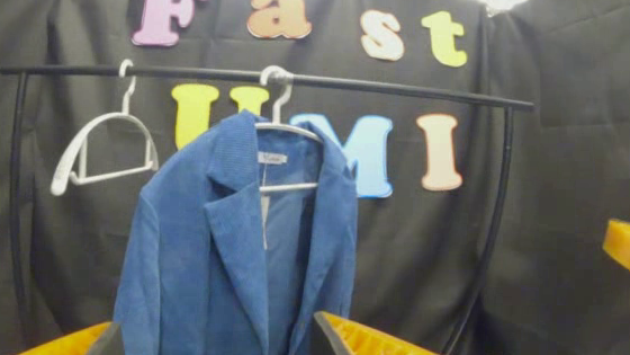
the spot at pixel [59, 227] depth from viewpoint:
97.4 cm
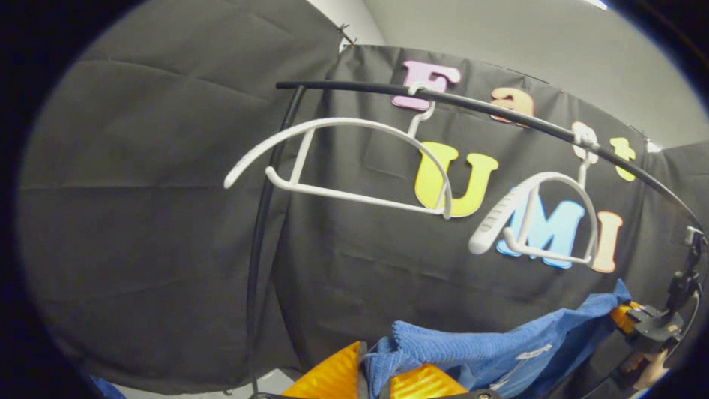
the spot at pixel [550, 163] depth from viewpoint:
71.6 cm
